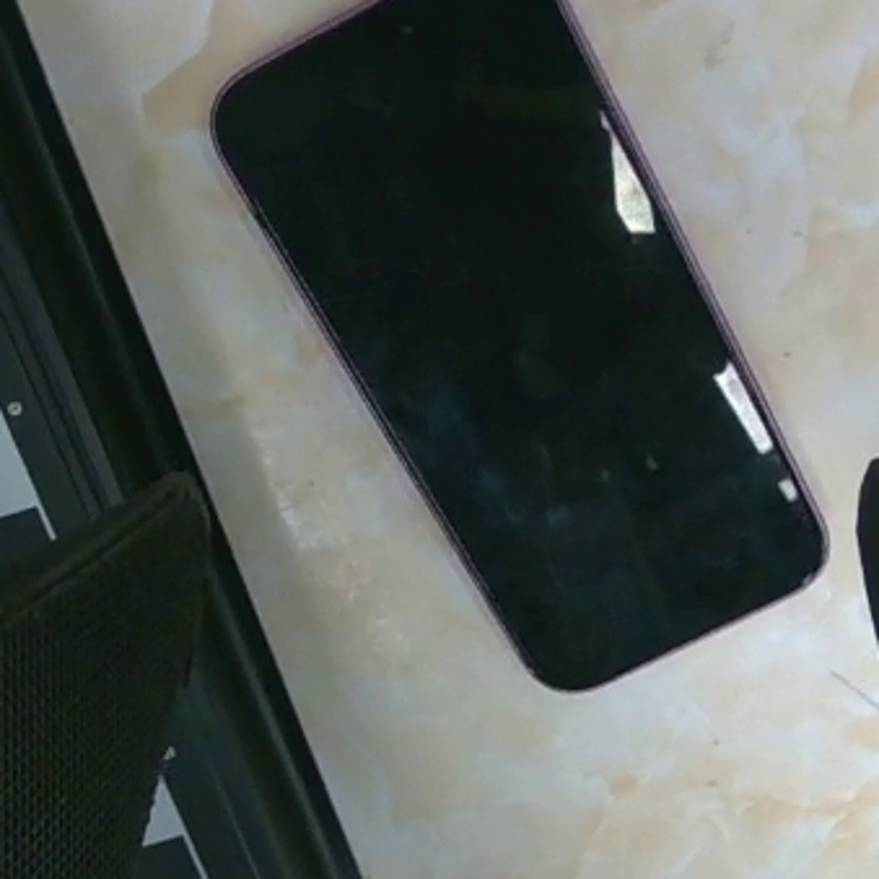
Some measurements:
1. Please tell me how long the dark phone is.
145 millimetres
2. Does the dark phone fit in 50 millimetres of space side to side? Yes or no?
no
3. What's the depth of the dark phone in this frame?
212 millimetres
